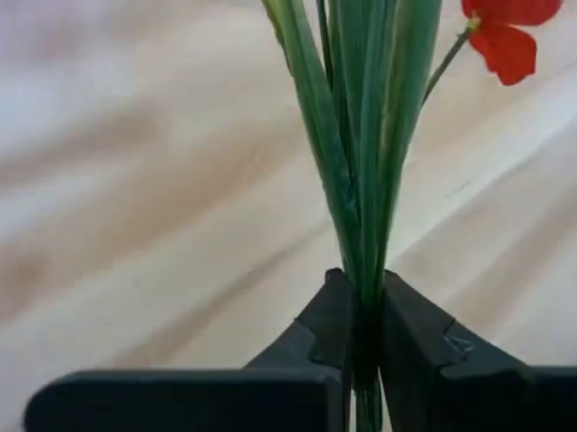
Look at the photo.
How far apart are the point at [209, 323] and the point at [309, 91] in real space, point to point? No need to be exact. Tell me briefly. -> 16cm
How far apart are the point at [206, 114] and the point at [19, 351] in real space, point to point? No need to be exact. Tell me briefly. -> 16cm
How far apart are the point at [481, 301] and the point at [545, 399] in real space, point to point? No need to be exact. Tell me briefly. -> 24cm
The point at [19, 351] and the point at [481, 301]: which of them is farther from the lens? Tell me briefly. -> The point at [481, 301] is the farther one.
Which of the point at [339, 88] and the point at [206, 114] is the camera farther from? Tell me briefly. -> The point at [206, 114], by depth.
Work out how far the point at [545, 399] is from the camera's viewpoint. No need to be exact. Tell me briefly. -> 3cm from the camera.
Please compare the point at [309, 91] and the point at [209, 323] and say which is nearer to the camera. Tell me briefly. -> The nearer one is the point at [309, 91].
